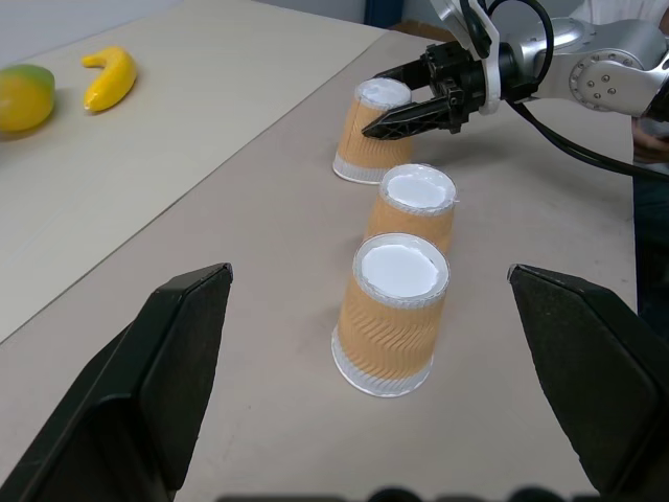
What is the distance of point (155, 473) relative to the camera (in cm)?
6.7

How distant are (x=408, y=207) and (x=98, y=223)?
27.2cm

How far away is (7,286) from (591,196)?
1.703 ft

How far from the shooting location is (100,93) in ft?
1.59

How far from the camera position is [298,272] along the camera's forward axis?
1.071 feet

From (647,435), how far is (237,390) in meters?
0.23

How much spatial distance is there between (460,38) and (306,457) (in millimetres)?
331

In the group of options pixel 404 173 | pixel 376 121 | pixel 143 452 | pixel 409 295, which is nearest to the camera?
pixel 143 452

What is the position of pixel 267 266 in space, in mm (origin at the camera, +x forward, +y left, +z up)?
(330, 54, -12)

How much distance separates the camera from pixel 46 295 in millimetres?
305

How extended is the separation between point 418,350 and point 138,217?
272mm

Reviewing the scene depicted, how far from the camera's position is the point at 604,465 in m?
0.07

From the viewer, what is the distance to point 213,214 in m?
0.37

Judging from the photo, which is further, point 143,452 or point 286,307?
point 286,307

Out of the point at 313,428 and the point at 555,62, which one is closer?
the point at 313,428

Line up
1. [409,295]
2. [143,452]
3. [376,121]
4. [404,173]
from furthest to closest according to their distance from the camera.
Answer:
[376,121] > [404,173] > [409,295] > [143,452]

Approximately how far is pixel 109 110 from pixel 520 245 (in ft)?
1.59

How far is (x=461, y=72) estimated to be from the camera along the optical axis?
0.35 metres

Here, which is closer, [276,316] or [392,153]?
[276,316]

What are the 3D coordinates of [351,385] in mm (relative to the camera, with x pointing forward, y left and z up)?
(264, -11, -86)

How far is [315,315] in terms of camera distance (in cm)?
29.9

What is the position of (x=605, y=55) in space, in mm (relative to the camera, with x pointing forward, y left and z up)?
(316, -210, 151)

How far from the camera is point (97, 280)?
31.6 centimetres
